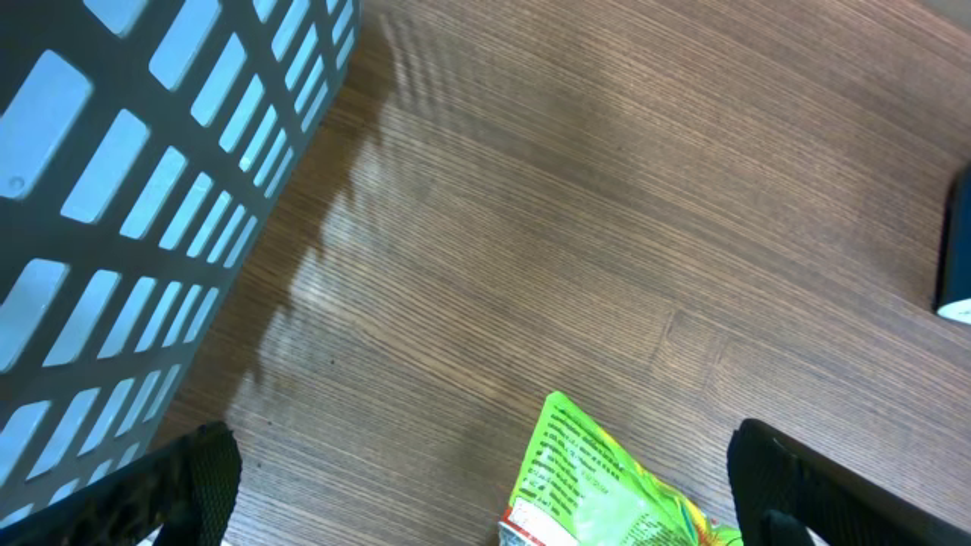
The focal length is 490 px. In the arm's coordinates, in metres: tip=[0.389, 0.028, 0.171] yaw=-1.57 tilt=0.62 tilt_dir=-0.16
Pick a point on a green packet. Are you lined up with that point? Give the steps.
Green packet: pixel (587, 499)
Spot straight below the gripper: (446, 386)
Gap right in the picture ≈ 0.072 m
Gap up in the picture ≈ -0.055 m
Picture right, in the arm's axes = (cos(yaw), sin(yaw)) = (cos(-1.57), sin(-1.57)) = (0.001, -1.000)
Picture up, in the arm's axes = (-sin(yaw), cos(yaw)) = (1.000, 0.001)
Move = gap right * picture right + gap up * picture up = 0.072 * (0.001, -1.000) + (-0.055) * (1.000, 0.001) = (-0.055, -0.072) m
Target = tip + move = (0.389, 0.028) + (-0.055, -0.072) = (0.334, -0.044) m
Length of the move = sqrt((-0.055)^2 + (-0.072)^2) = 0.091 m
Lined up (within 0.02 m)? 0.091 >= 0.02, so no
